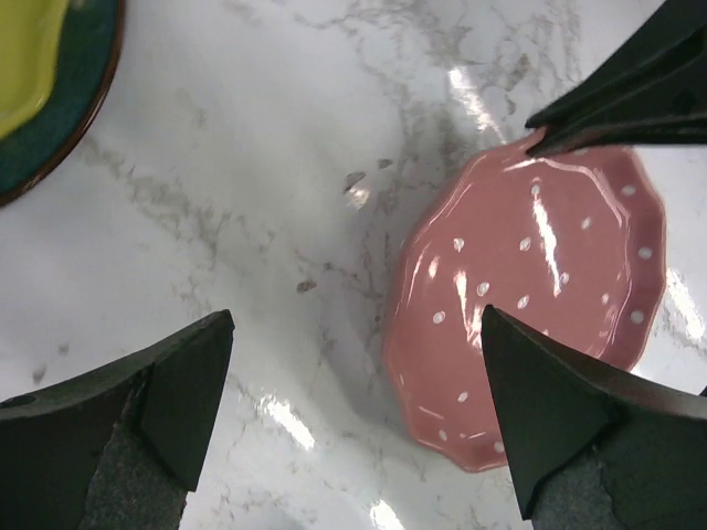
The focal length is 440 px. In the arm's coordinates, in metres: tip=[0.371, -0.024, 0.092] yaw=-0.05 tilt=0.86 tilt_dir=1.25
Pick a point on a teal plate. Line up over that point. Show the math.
Teal plate: at (33, 149)
Spot straight below the gripper: (308, 292)
Error right in the picture: about -0.111 m
Error up in the picture: about 0.063 m
Picture right, in the arm's axes = (cos(yaw), sin(yaw)) = (cos(-0.05), sin(-0.05)) = (0.999, -0.050)
Picture up, in the arm's axes = (-sin(yaw), cos(yaw)) = (0.050, 0.999)
Move = error right * picture right + error up * picture up = -0.111 * (0.999, -0.050) + 0.063 * (0.050, 0.999) = (-0.108, 0.068) m
Goal = tip + move = (0.371, -0.024) + (-0.108, 0.068) = (0.263, 0.044) m
Distance to move = sqrt((-0.108)^2 + 0.068^2) = 0.128 m
Lined up to begin with (within 0.02 m)? 0.128 >= 0.02, so no
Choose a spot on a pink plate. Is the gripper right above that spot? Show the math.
Pink plate: at (554, 240)
Spot straight below the gripper: (308, 292)
Error right in the picture: about 0.134 m
Error up in the picture: about 0.027 m
Picture right, in the arm's axes = (cos(yaw), sin(yaw)) = (cos(-0.05), sin(-0.05)) = (0.999, -0.050)
Picture up, in the arm's axes = (-sin(yaw), cos(yaw)) = (0.050, 0.999)
Move = error right * picture right + error up * picture up = 0.134 * (0.999, -0.050) + 0.027 * (0.050, 0.999) = (0.135, 0.020) m
Goal = tip + move = (0.371, -0.024) + (0.135, 0.020) = (0.506, -0.004) m
Distance to move = sqrt(0.135^2 + 0.020^2) = 0.136 m
Lined up (within 0.02 m)? 0.136 >= 0.02, so no
